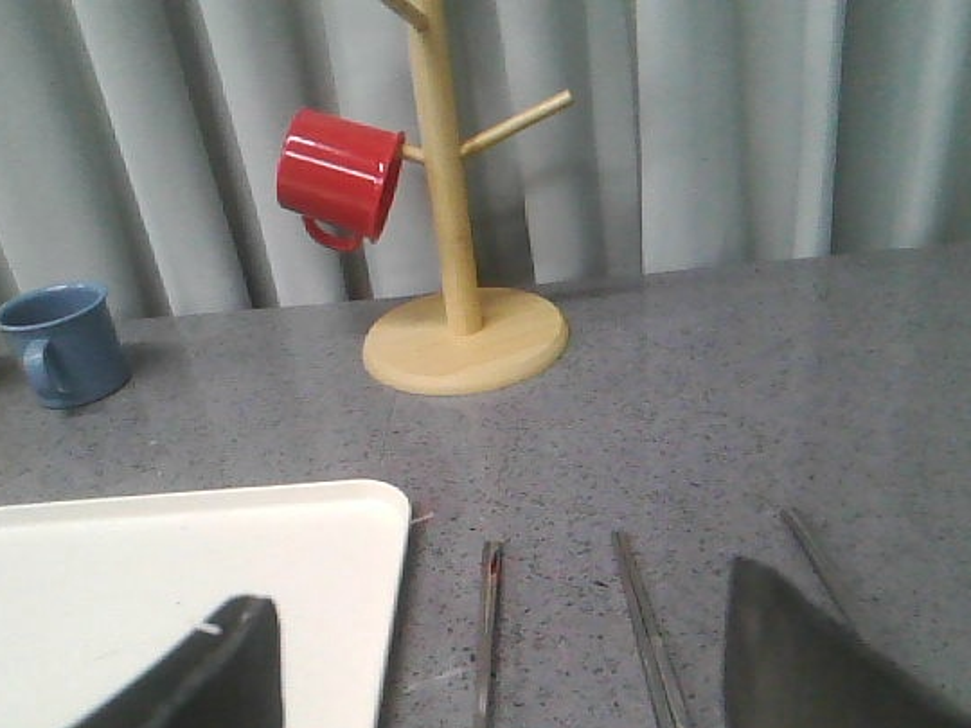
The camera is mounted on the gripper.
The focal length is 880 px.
In the left-right direction, how far is the tray near column 67, row 597 from the fingers? Tell me briefly.
Approximately 0.216 metres to the left.
left/right distance from the fingertips to the handle near column 493, row 549
Reply in plain English.
Roughly 0.004 metres to the left for the handle near column 493, row 549.
Advance the TCP 0.51 metres along its approach direction: would it remain short of the tray near column 67, row 597? Answer yes or no.
No
What distance along the pointing axis separates the jaws from the handle near column 493, row 549? Tell me briefly.
Roughly 0.296 metres.
